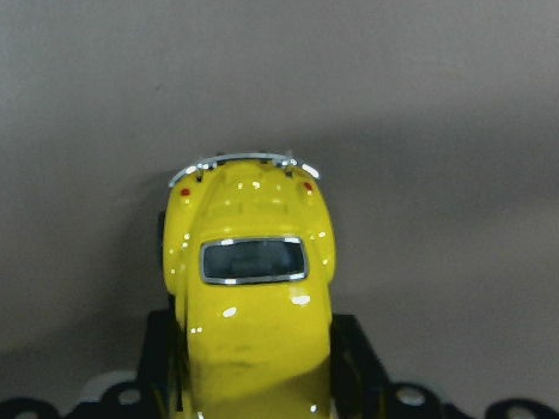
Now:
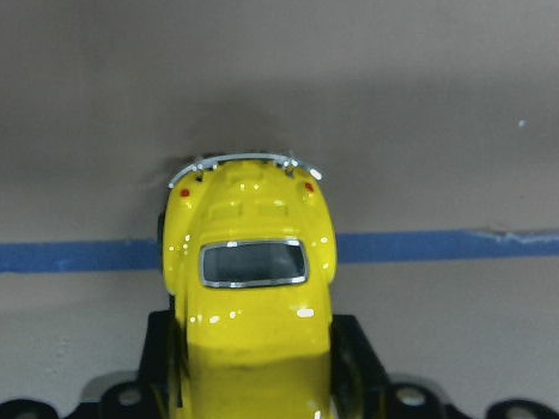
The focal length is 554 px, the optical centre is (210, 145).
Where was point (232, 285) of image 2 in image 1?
moved
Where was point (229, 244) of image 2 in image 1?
moved
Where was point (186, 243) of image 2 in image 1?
moved
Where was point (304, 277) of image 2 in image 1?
moved
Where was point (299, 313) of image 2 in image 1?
moved
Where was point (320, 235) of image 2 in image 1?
moved
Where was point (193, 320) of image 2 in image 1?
moved
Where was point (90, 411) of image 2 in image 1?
on the gripper
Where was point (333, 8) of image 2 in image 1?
hidden
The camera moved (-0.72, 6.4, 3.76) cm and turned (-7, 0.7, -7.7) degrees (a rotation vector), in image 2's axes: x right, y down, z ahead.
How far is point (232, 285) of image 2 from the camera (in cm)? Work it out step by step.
Same point in image 1: it moved, so can't triangulate
Depth by eye ≈ 13.1 cm
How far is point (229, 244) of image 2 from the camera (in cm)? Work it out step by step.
Same point in image 1: it moved, so can't triangulate
Depth by eye ≈ 13.3 cm
